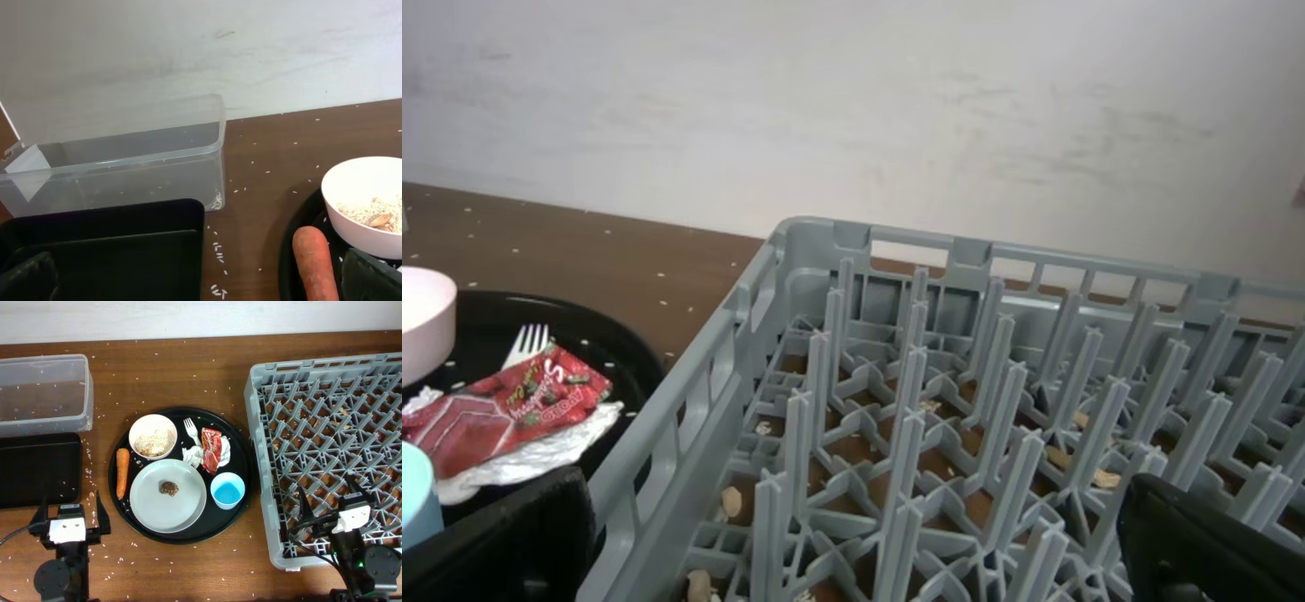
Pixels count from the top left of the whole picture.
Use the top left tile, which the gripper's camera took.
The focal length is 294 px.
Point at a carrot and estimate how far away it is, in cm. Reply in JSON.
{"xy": [316, 276], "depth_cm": 24.0}
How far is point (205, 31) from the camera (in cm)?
53.9
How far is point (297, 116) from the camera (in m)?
0.57
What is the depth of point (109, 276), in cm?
31.1
